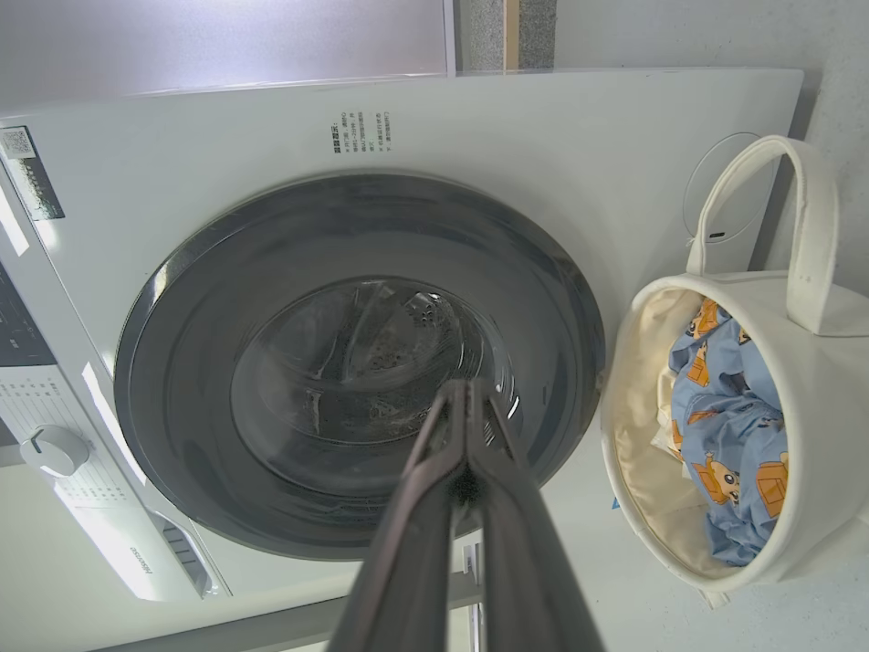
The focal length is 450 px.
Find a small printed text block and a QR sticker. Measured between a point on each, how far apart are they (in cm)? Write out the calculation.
Small printed text block: at (362, 131), depth ~ 36.0 cm
QR sticker: at (27, 173), depth ~ 33.8 cm
Offset across the image ~ 26.4 cm
Depth offset = 36.0 - 33.8 = 2.2 cm
Straight-line distance = sqrt(offset across the image**2 + depth offset**2) = sqrt(26.4**2 + 2.2**2) = 26.5 cm
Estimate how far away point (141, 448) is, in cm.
41.2
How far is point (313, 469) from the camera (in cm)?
53.7
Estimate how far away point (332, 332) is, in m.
0.47
